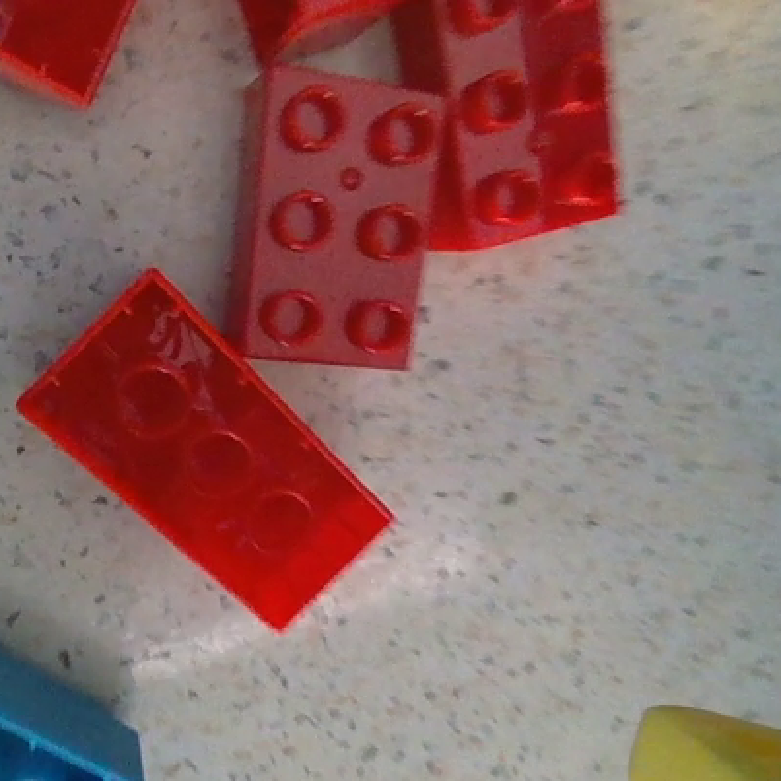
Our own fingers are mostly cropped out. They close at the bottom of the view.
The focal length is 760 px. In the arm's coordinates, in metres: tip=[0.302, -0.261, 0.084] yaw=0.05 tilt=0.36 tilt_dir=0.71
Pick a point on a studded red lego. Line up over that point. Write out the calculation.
Studded red lego: at (515, 67)
Where the gripper would land: (226, 591)
Gap right in the image ≈ 0.053 m
Gap up in the image ≈ 0.089 m
Image right, in the arm's axes = (cos(yaw), sin(yaw)) = (cos(0.05), sin(0.05)) = (0.999, 0.050)
Image up, in the arm's axes = (-sin(yaw), cos(yaw)) = (-0.050, 0.999)
Move = gap right × image right + gap up × image up = 0.053 × (0.999, 0.050) + 0.089 × (-0.050, 0.999) = (0.048, 0.092) m
New position = tip + move = (0.302, -0.261) + (0.048, 0.092) = (0.350, -0.169) m
Distance to move = √(0.048² + 0.092²) = 0.104 m
Already lined up (within 0.02 m)? 0.104 ≥ 0.02, so no
